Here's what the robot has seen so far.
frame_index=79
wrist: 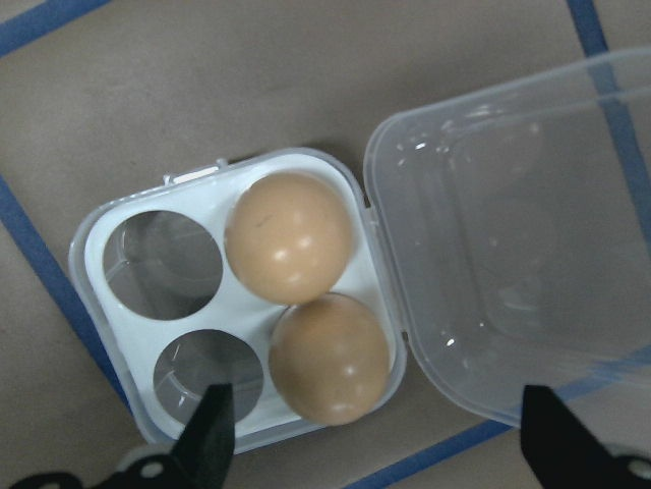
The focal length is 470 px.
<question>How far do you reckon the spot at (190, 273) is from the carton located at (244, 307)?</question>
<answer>~38 mm.</answer>
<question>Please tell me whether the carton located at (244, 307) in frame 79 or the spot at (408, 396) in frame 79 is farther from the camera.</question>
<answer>The spot at (408, 396) in frame 79.</answer>
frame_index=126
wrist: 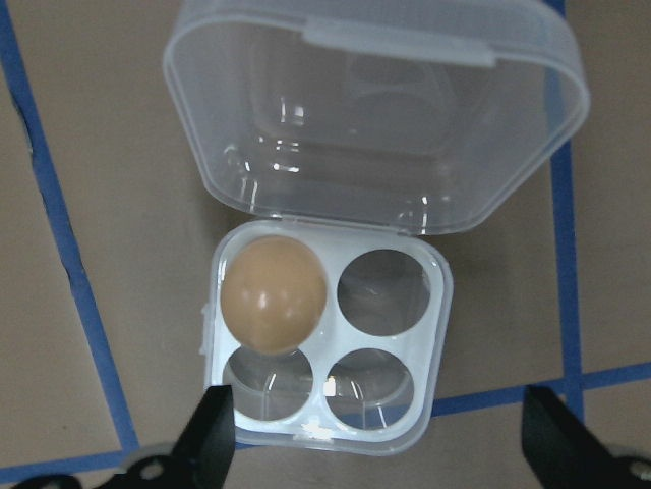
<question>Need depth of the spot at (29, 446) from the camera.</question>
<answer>~255 mm.</answer>
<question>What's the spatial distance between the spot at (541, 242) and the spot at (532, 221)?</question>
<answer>~12 mm.</answer>
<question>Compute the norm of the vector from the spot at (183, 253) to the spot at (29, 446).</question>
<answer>~142 mm.</answer>
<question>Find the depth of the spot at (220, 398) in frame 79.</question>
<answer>~132 mm.</answer>
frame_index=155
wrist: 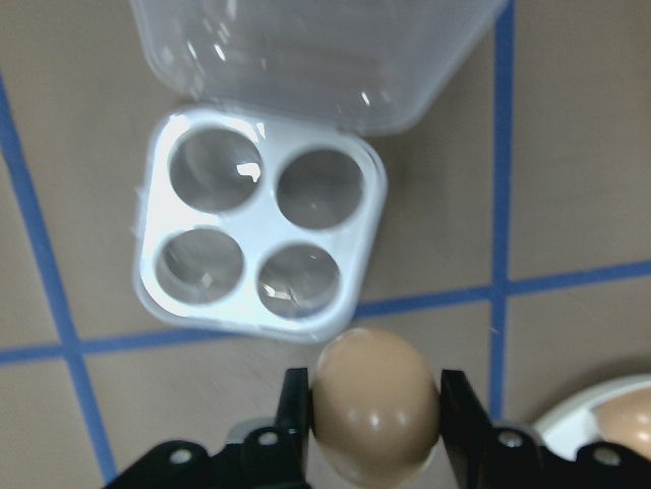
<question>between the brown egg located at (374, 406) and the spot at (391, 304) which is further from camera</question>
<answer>The spot at (391, 304).</answer>
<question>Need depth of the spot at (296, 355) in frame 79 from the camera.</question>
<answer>~150 mm.</answer>
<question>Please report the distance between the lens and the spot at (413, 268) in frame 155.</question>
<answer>~263 mm.</answer>
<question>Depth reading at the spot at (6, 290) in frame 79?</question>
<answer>~194 mm.</answer>
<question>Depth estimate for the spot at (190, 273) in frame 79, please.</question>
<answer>~195 mm.</answer>
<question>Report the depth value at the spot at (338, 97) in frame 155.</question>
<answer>~230 mm.</answer>
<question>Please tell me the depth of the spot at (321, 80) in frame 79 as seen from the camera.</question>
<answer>~186 mm.</answer>
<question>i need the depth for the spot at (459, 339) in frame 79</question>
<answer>~214 mm.</answer>
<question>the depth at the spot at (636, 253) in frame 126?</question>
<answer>~234 mm.</answer>
